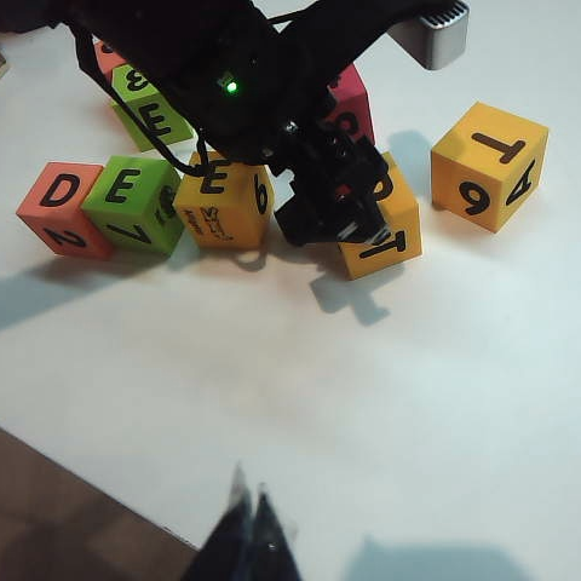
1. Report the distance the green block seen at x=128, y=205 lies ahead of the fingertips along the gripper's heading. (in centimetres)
around 29 centimeters
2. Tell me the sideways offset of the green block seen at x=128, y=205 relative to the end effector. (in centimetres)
left 12 centimeters
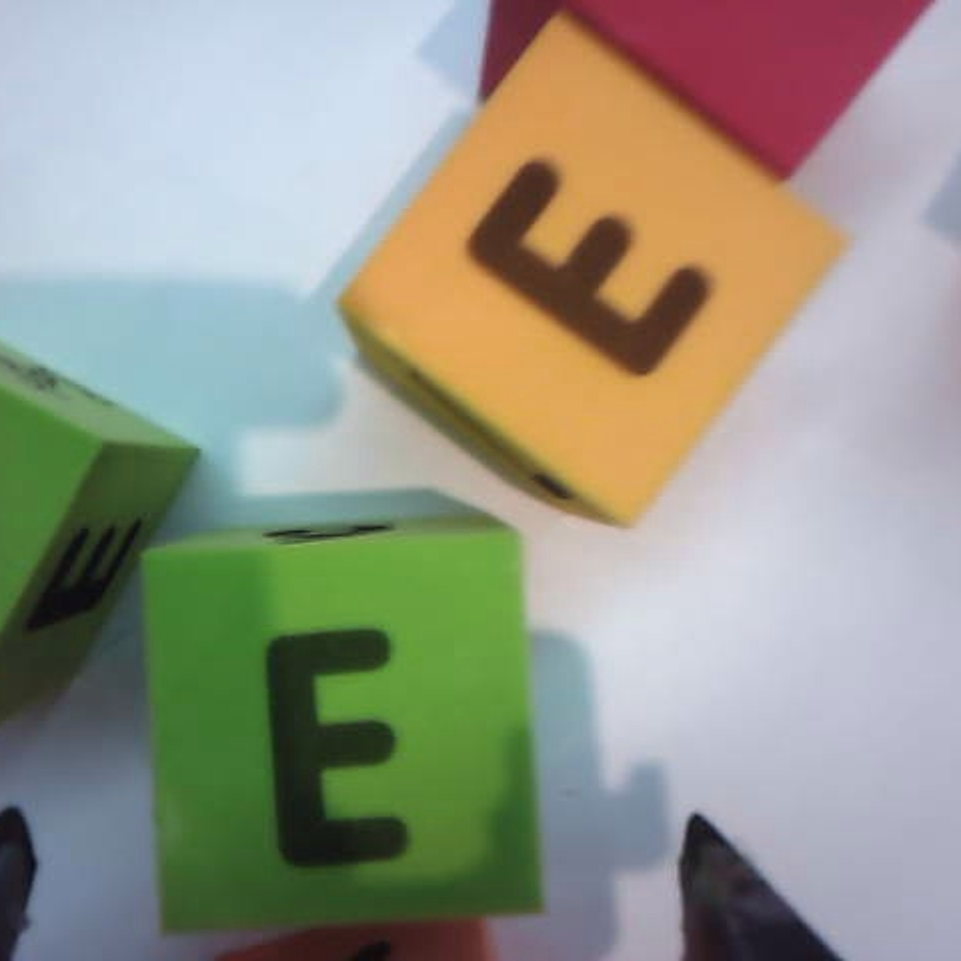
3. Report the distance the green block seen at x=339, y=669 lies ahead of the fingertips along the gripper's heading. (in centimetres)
around 3 centimeters
